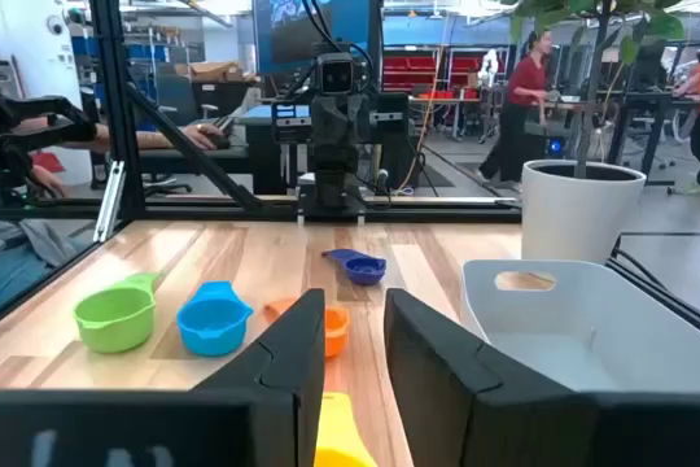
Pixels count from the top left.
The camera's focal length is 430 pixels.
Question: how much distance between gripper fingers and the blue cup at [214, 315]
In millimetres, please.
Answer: 349

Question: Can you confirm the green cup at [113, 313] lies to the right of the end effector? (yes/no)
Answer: no

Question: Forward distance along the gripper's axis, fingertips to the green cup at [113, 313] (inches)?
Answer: 10.7

